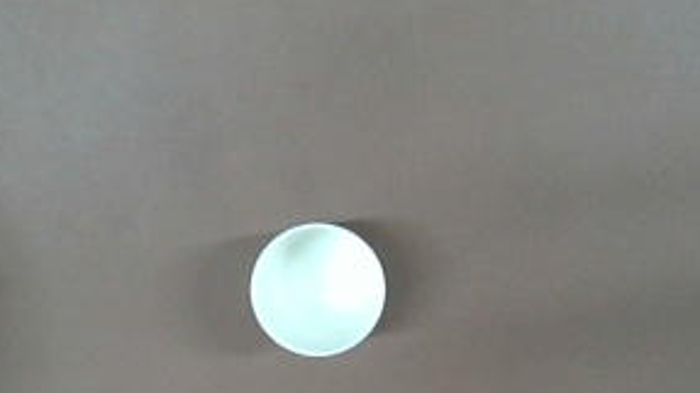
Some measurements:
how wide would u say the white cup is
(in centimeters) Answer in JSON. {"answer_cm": 8.0}
